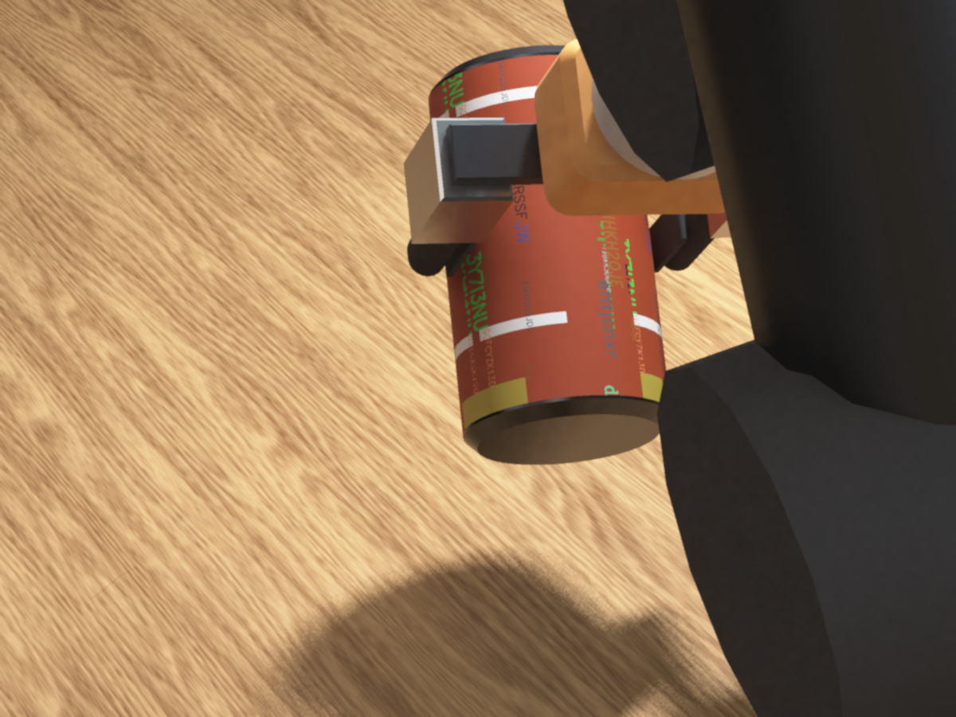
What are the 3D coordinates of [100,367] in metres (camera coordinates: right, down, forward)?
(-0.150, 0.004, 1.411)

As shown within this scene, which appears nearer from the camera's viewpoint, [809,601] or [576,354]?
[809,601]

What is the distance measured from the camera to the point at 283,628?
119.7cm

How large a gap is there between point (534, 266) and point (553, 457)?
71 millimetres

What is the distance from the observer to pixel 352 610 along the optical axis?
1199mm

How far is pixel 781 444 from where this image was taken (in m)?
0.775

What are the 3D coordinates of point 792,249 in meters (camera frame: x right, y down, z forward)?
(0.069, -0.024, 0.773)

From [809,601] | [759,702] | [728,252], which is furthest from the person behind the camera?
[728,252]

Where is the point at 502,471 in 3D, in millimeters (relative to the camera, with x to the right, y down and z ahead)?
(9, 40, 1264)

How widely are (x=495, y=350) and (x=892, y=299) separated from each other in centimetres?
34.2

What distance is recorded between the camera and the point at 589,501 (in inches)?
48.46

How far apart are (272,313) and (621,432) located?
1.104 ft

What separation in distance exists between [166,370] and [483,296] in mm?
318

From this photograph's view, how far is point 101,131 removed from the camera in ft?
5.377

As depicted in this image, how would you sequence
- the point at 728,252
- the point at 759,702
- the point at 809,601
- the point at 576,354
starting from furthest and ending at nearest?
the point at 728,252 > the point at 576,354 > the point at 759,702 > the point at 809,601

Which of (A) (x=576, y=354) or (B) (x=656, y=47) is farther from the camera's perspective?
(A) (x=576, y=354)

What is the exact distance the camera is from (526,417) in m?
1.091

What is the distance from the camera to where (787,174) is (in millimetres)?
764

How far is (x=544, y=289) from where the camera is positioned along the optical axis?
1096 mm

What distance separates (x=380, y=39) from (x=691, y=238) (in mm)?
579

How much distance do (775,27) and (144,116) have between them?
92.2cm

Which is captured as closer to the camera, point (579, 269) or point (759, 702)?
point (759, 702)

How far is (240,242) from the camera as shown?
1492mm
